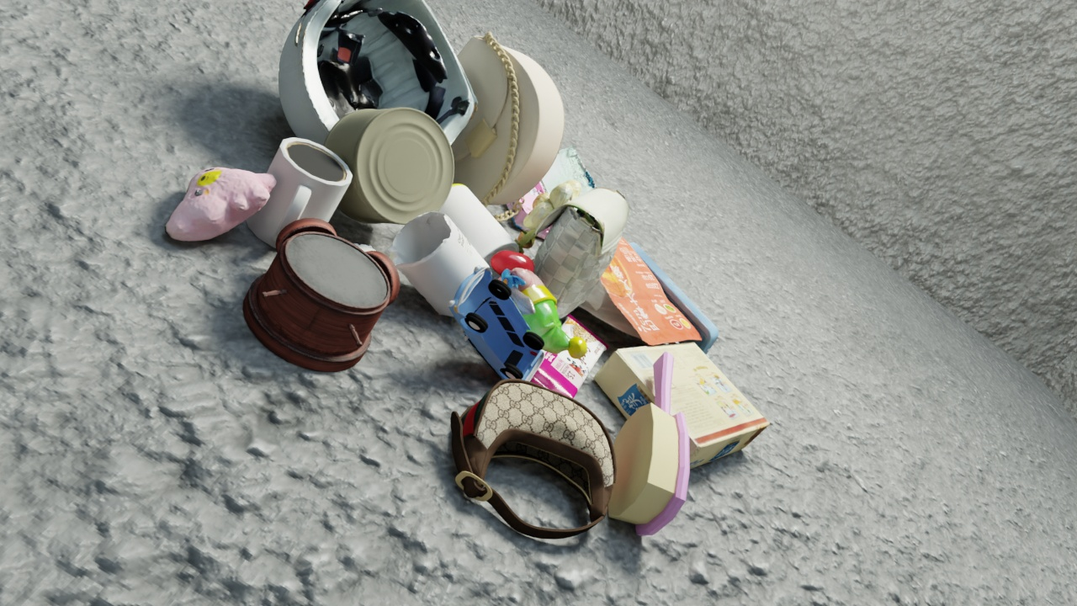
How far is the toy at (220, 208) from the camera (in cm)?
71.5
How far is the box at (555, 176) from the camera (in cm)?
124.6
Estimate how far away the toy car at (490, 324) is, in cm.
78.3
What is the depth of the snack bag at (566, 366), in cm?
92.8
